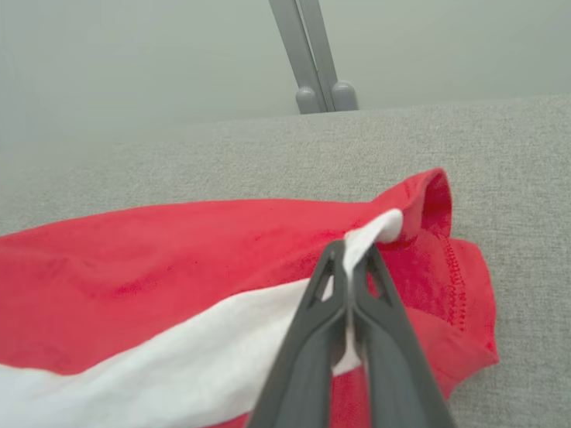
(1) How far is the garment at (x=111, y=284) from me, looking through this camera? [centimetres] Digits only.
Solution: 16.7
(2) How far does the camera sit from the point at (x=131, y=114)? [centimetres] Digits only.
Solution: 84.8
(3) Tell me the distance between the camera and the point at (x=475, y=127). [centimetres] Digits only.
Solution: 26.5
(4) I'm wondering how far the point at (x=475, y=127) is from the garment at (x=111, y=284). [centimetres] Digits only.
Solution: 24.9
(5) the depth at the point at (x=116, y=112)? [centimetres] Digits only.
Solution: 85.8
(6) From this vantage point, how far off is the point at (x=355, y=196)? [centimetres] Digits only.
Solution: 24.0
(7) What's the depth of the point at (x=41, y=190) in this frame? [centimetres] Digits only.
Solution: 38.6
